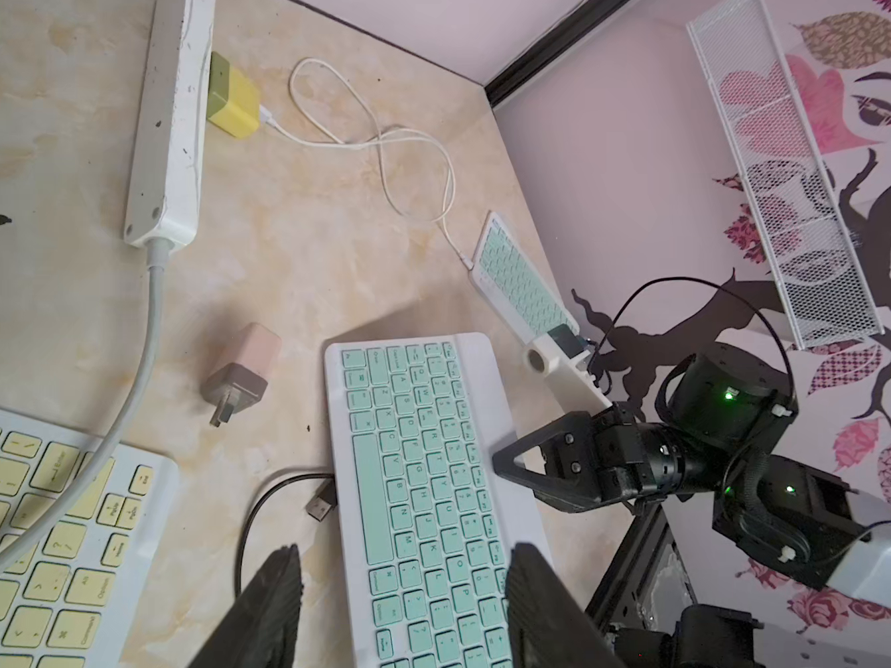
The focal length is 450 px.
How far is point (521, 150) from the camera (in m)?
0.851
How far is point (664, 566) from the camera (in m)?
0.687
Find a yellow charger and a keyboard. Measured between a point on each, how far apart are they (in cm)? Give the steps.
Yellow charger: pixel (231, 93), depth ~ 34.2 cm
Keyboard: pixel (435, 521), depth ~ 32.3 cm
Gap across the image ~ 33.8 cm
Depth gap = 34.2 - 32.3 = 1.9 cm
Straight-line distance = sqrt(gap across the image**2 + depth gap**2) = sqrt(33.8**2 + 1.9**2) = 33.9 cm
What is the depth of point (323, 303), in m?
0.384
